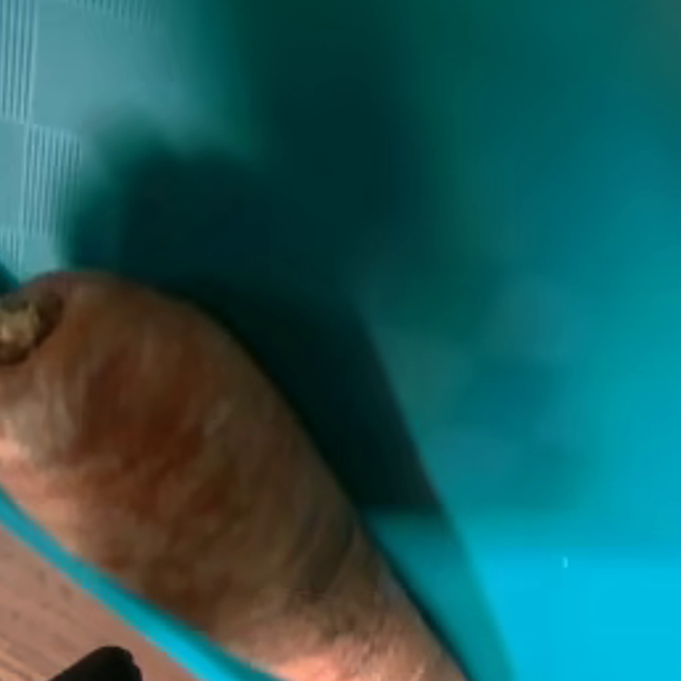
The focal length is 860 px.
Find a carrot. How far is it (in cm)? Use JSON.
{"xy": [122, 415], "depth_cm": 7.6}
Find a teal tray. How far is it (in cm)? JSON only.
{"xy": [674, 212], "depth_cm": 9.3}
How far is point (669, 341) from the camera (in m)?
0.105
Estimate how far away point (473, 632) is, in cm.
14.3
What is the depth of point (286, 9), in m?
0.076
